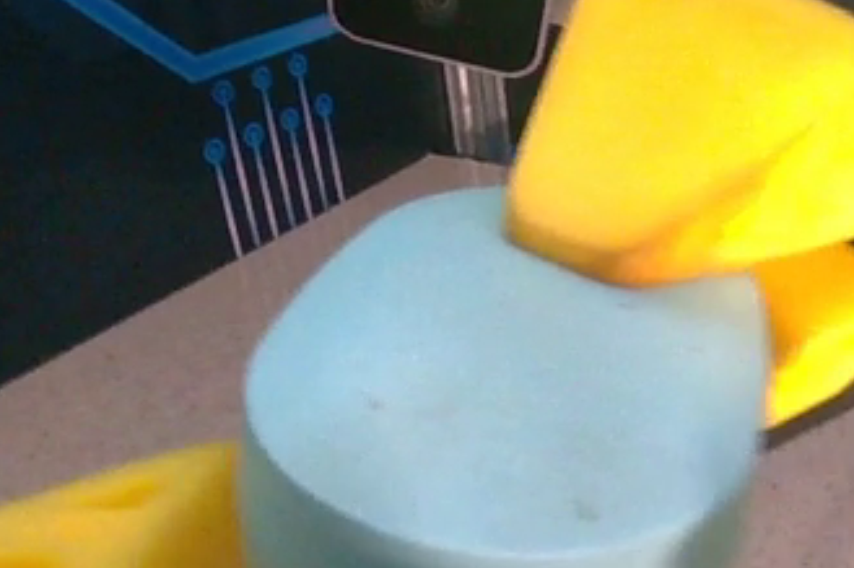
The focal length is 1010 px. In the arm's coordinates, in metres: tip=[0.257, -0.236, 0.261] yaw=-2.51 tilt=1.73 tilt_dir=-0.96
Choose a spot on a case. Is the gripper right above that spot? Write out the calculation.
Case: pixel (494, 462)
Spot straight below the gripper: (571, 506)
Error right in the picture ≈ -0.005 m
Error up in the picture ≈ -0.009 m (measured parallel to the ground, though from here the point appears above the landing spot)
Picture right, in the arm's axes = (cos(yaw), sin(yaw)) = (cos(-2.51), sin(-2.51)) = (-0.807, -0.590)
Picture up, in the arm's axes = (-sin(yaw), cos(yaw)) = (0.590, -0.807)
Move = error right · picture right + error up · picture up = -0.005 · (-0.807, -0.590) + (-0.009) · (0.590, -0.807) = (-0.001, 0.010) m
New position = tip + move = (0.257, -0.236) + (-0.001, 0.010) = (0.256, -0.226) m
Length of the move = √((-0.001)² + 0.010²) = 0.010 m
Lined up (within 0.02 m)? 0.010 < 0.02, so yes
